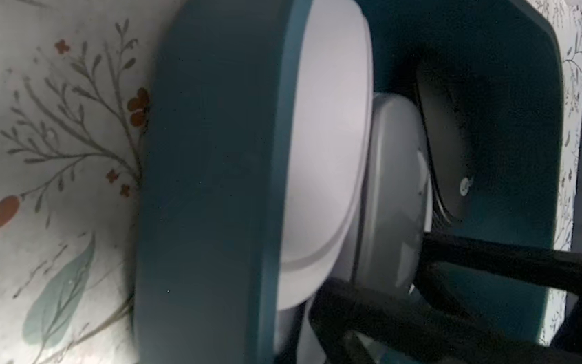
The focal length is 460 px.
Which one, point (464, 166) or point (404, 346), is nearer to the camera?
point (404, 346)

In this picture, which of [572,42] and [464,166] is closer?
[464,166]

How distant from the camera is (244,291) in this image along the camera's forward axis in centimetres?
9.9

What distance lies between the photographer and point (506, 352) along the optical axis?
12.4cm

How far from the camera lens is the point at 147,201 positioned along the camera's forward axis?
5.18 inches

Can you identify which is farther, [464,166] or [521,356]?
[464,166]

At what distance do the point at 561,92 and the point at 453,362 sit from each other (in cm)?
22.1

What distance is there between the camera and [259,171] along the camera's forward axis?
9.4cm

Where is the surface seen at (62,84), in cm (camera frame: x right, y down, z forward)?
(-6.3, -2.5, 11.7)

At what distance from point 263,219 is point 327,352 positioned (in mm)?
75

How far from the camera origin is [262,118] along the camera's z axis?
0.309 feet

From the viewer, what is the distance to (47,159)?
4.61 inches

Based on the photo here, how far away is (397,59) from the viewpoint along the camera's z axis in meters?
0.256

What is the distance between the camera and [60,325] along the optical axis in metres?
0.128

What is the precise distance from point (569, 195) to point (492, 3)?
0.548 m

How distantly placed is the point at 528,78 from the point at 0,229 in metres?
0.271

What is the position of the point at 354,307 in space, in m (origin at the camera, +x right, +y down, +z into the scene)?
(0.017, 0.033, 0.145)

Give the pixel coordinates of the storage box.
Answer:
(212, 140)

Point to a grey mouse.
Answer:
(395,184)
